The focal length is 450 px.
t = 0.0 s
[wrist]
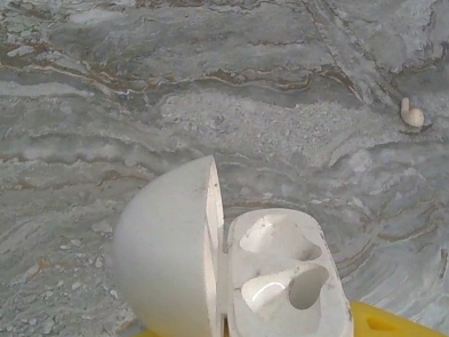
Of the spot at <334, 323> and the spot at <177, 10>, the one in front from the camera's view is the spot at <334, 323>.
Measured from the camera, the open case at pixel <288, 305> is seven centimetres away.
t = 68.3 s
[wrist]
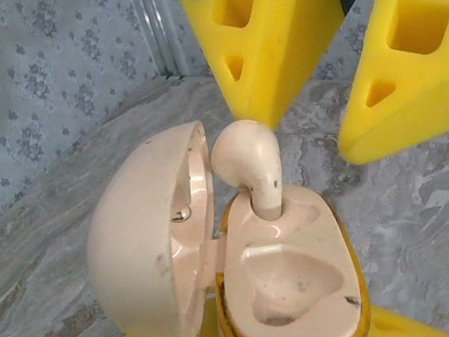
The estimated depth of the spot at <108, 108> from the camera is seventy-five centimetres.
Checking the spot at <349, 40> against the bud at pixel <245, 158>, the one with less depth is the bud at pixel <245, 158>.
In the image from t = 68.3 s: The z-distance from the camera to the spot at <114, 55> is seventy-five centimetres.
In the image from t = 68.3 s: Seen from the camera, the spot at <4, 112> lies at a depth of sixty centimetres.
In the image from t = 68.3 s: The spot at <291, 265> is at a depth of seven centimetres.
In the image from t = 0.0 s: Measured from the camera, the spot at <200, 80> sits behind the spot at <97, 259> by nine centimetres.
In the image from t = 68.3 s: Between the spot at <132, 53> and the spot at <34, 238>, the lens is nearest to the spot at <34, 238>.
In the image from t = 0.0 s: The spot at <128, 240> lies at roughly seven centimetres from the camera.
